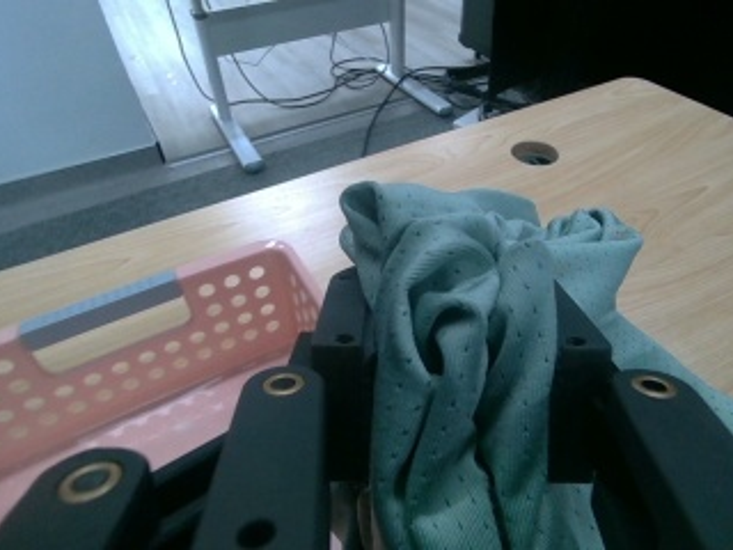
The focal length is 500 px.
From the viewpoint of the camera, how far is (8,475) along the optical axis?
0.958 ft

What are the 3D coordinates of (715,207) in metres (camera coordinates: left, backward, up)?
(-0.319, -0.433, 0.062)

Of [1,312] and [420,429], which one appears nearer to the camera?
[420,429]

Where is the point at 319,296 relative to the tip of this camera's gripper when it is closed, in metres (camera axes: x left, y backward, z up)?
(0.041, -0.152, -0.004)

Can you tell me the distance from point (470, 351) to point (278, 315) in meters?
0.263

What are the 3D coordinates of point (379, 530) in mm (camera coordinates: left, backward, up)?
(-2, -80, -41)

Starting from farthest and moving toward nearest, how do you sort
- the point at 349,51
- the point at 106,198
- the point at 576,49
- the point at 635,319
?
the point at 349,51, the point at 106,198, the point at 576,49, the point at 635,319

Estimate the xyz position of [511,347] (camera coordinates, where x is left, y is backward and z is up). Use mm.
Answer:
(-24, -80, -12)

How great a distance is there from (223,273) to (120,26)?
125.29 inches

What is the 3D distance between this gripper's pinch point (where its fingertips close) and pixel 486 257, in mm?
29

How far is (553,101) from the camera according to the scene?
594mm

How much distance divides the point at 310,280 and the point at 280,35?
1733mm

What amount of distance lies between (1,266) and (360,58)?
1.641 m

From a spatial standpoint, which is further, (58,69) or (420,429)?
(58,69)

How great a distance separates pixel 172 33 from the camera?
272.0 centimetres

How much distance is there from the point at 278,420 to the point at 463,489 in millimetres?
35

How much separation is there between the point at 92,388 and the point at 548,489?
0.285m

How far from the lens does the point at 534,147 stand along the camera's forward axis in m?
0.523

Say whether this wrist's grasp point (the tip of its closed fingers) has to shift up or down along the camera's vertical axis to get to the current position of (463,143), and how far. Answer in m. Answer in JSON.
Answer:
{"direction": "up", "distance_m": 0.150}

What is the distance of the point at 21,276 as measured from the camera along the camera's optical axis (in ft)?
1.374

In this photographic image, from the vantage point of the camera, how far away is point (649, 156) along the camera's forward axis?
0.498 m

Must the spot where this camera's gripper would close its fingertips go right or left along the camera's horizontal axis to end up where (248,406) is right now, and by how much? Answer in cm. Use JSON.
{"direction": "left", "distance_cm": 3.2}

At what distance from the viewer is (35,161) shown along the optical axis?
1.595m

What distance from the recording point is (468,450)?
8.2cm

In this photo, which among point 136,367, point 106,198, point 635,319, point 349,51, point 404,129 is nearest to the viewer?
point 136,367

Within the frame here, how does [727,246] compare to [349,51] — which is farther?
[349,51]

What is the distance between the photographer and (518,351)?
0.263 feet
